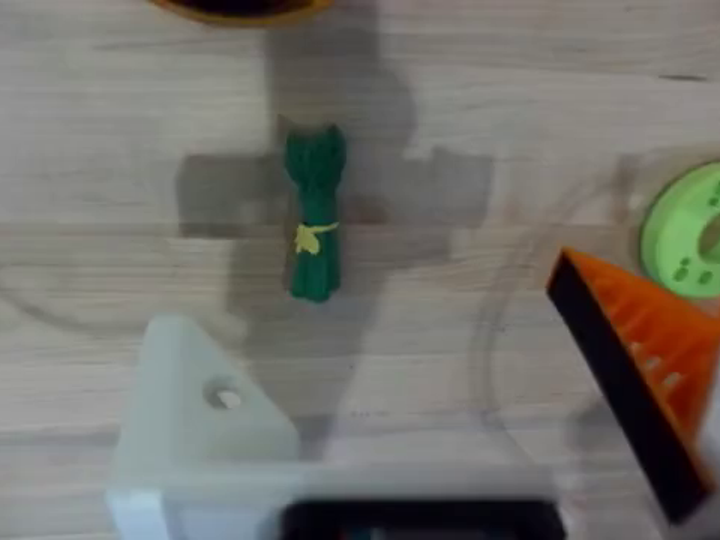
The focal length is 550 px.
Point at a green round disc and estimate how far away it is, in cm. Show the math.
Location: (710, 237)
Opposite edges: (709, 164), (709, 296)
Size in pixels = 296 − 164 = 132 px
Real size ≈ 8.5 cm
Distance from the camera = focal length × real size / size in pixels = 550 × 8.5 / 132 = 35.4 cm
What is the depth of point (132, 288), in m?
0.33
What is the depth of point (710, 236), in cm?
34.8
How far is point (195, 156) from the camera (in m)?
0.31
